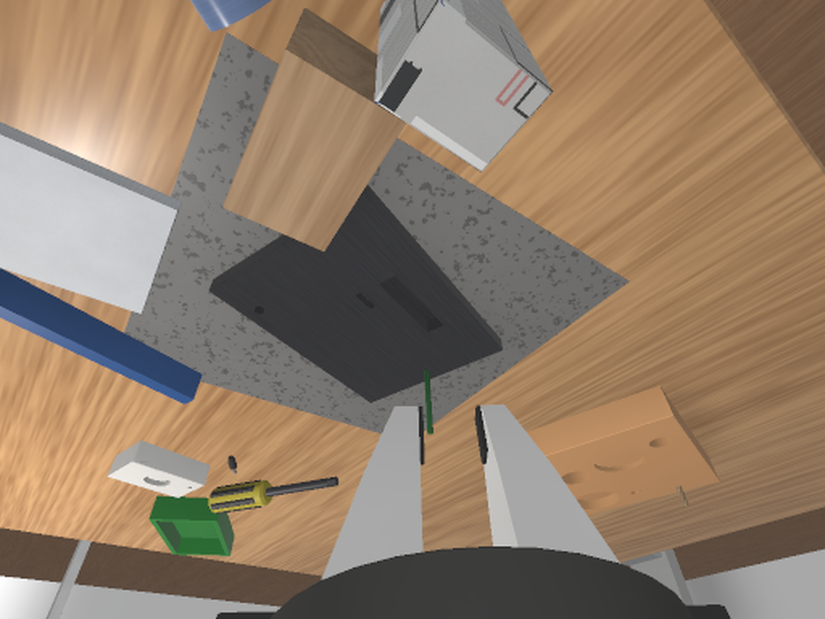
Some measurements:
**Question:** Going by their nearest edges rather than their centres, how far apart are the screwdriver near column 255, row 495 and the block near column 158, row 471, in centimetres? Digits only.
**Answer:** 2.9

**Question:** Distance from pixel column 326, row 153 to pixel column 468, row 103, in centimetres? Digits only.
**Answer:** 7.2

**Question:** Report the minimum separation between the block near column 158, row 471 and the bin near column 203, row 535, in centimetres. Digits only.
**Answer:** 5.5

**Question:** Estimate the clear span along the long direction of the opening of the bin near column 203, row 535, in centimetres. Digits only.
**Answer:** 12.9

